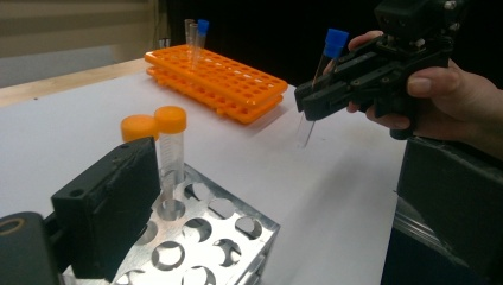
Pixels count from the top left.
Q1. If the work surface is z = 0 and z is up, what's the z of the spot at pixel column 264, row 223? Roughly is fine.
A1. 7 cm

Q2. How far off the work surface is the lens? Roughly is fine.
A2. 22 cm

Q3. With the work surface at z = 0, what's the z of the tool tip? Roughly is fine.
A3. 16 cm

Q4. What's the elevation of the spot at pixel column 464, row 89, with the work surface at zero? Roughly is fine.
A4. 16 cm

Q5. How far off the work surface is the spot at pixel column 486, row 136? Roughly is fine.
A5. 11 cm

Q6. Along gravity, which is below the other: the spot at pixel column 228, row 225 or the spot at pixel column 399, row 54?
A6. The spot at pixel column 228, row 225

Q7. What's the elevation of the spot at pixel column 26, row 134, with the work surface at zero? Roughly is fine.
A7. 0 cm

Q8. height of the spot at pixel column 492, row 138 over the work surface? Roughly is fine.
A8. 11 cm

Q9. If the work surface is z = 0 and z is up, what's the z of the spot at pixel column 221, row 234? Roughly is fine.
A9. 7 cm

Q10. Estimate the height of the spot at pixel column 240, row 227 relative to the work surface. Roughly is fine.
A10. 7 cm

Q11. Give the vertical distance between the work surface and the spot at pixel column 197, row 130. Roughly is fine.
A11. 0 cm

